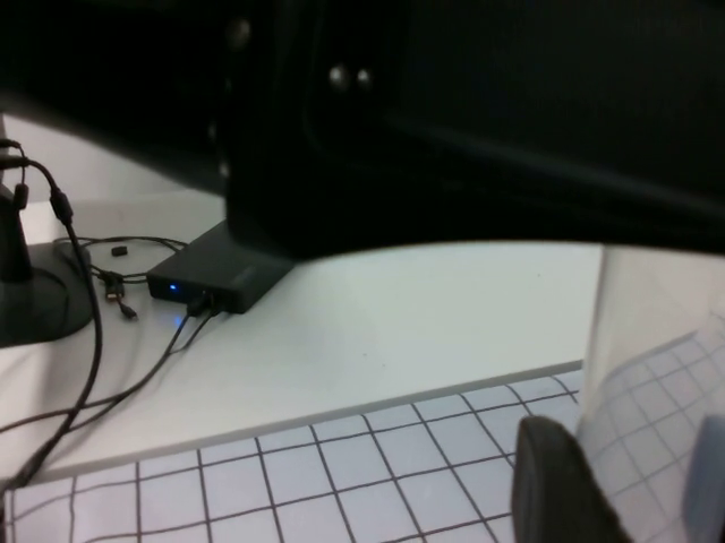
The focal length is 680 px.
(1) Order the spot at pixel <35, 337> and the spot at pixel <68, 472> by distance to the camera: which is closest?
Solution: the spot at pixel <68, 472>
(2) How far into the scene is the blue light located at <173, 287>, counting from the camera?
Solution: 666 mm
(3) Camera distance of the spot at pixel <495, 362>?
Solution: 569 mm
